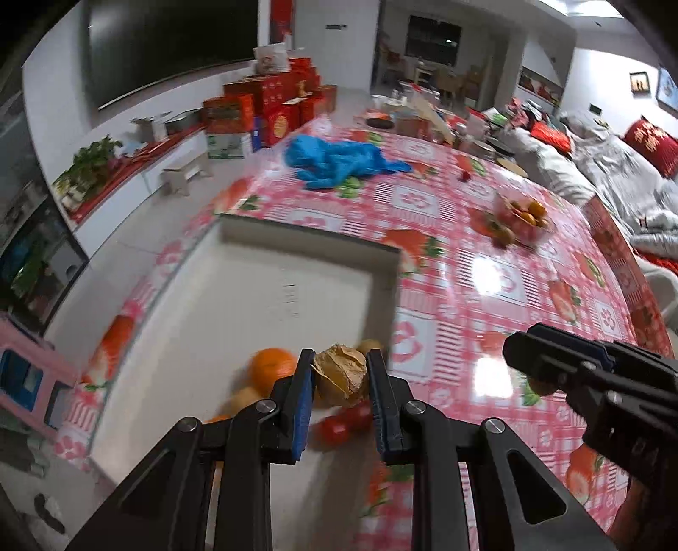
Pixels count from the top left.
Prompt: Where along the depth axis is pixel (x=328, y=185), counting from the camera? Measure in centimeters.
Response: 37.1 cm

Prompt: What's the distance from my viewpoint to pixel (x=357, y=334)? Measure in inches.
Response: 8.9 in

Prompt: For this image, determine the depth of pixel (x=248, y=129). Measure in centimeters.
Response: 144.5 cm

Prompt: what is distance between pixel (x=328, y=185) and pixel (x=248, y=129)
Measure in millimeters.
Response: 1548 mm

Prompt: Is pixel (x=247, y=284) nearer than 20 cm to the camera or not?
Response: no

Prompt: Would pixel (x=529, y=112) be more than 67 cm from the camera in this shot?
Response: yes

